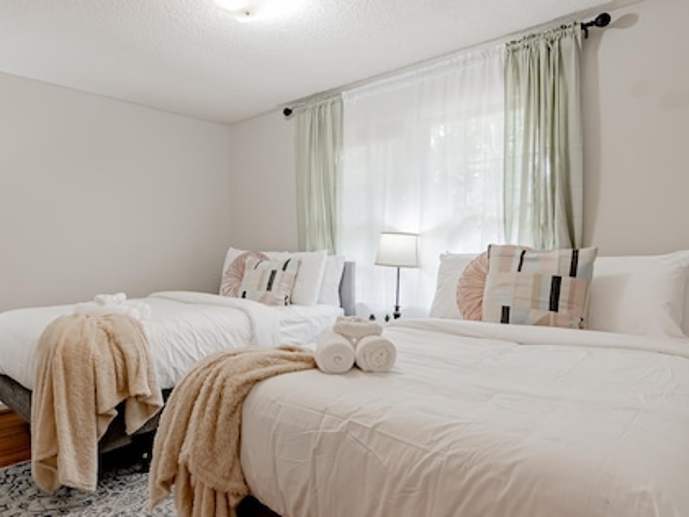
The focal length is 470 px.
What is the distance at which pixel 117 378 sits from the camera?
2167 millimetres

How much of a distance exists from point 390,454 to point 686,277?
187 centimetres

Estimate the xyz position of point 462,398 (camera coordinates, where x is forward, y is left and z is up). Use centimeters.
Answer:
(127, -31, -37)

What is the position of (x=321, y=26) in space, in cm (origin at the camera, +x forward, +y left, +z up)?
(277, 14, 138)

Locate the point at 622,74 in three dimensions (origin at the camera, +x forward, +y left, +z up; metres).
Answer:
(2.61, -1.52, 1.01)

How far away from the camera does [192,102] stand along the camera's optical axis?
163 inches

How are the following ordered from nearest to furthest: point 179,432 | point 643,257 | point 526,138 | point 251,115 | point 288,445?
point 288,445 → point 179,432 → point 643,257 → point 526,138 → point 251,115

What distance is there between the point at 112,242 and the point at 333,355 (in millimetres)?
3230

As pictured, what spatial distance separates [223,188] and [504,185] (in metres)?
2.98

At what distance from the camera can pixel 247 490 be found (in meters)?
1.35

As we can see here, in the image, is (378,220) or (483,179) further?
(378,220)

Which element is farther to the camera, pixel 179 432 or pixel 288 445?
pixel 179 432

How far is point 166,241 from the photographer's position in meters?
4.39

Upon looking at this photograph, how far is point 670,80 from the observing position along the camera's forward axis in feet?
8.12

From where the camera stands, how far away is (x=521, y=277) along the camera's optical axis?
7.73 feet

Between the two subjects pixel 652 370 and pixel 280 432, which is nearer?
pixel 280 432

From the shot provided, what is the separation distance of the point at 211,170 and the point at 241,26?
2197 mm

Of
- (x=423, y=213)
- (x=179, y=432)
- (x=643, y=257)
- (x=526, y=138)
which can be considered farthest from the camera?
(x=423, y=213)

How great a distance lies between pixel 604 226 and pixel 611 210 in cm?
10

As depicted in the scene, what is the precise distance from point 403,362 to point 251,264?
2.41 m

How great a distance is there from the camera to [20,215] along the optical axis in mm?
3500

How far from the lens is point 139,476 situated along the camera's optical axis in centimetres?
239

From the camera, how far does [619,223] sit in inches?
104
